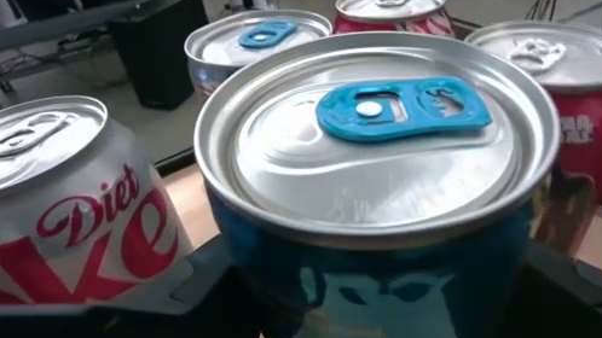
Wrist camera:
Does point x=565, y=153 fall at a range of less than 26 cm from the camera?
yes
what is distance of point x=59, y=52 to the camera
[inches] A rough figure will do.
118 in
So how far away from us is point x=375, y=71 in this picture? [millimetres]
86 mm
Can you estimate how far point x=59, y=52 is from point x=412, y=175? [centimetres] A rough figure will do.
355 cm
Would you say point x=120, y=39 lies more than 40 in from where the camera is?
yes
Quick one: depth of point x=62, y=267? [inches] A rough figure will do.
5 in
